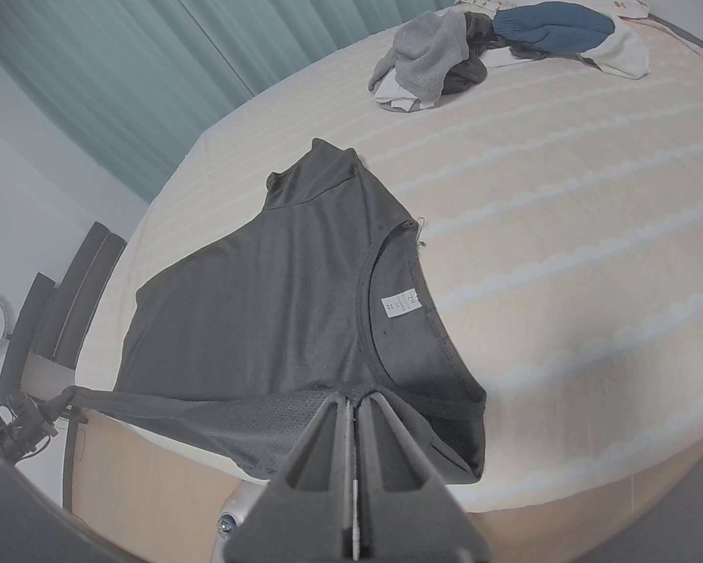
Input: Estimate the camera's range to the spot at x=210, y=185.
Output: 61.0 centimeters
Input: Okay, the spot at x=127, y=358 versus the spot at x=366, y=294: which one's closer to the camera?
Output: the spot at x=366, y=294
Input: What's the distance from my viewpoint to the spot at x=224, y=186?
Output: 55.3 centimeters
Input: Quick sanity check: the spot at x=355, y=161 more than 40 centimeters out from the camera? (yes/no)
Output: no
